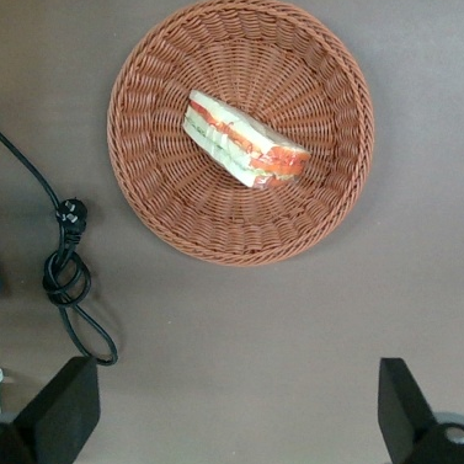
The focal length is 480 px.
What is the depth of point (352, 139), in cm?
53.0
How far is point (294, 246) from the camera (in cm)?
54.4
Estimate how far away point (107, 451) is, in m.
0.67
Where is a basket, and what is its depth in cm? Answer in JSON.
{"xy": [254, 52], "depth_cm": 54.2}
